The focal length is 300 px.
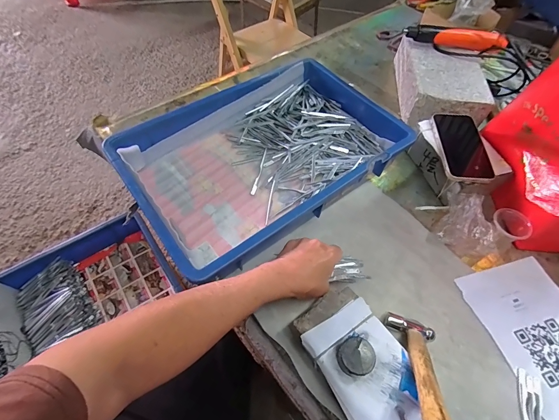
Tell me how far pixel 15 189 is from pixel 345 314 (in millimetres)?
1247

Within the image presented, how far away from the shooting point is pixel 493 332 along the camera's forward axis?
0.405 meters

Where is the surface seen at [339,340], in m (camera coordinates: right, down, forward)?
(0.070, 0.152, 0.354)

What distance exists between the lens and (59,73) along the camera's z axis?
4.529ft

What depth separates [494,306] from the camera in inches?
16.70

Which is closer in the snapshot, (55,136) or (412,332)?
(412,332)

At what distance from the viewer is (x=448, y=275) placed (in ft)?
1.468

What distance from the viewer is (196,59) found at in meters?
1.493

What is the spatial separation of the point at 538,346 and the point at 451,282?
122mm

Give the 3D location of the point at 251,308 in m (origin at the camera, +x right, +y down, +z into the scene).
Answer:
(-0.030, 0.105, 0.324)

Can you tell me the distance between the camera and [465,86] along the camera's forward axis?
567mm

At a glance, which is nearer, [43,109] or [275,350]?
[275,350]

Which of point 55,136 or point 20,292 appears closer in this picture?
point 20,292

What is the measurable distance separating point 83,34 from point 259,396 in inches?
69.93

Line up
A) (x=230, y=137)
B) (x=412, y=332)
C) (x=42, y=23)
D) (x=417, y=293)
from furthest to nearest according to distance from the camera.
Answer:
(x=42, y=23) → (x=230, y=137) → (x=417, y=293) → (x=412, y=332)

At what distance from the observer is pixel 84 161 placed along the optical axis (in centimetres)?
117.1

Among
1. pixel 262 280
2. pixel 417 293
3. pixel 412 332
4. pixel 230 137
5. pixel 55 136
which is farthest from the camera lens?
pixel 55 136

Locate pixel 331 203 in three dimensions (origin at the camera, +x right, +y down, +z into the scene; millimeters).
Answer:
(84, -10, 494)

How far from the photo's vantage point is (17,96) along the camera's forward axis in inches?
50.54

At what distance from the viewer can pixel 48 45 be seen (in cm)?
143.6

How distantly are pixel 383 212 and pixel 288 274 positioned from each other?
8.99 inches

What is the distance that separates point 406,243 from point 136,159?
449 mm

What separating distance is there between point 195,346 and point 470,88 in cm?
62.4
